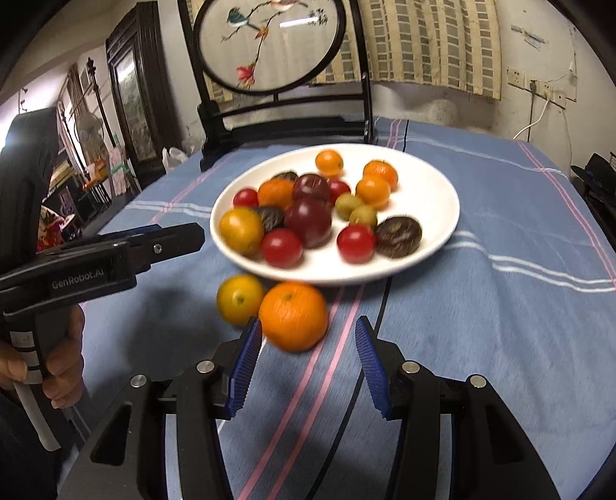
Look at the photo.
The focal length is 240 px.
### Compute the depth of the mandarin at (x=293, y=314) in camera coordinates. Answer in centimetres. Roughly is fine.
14 centimetres, roughly.

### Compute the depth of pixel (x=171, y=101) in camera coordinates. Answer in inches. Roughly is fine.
45 inches from the camera.

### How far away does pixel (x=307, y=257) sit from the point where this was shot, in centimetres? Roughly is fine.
Its depth is about 20 centimetres.

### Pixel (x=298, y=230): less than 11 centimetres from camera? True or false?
false

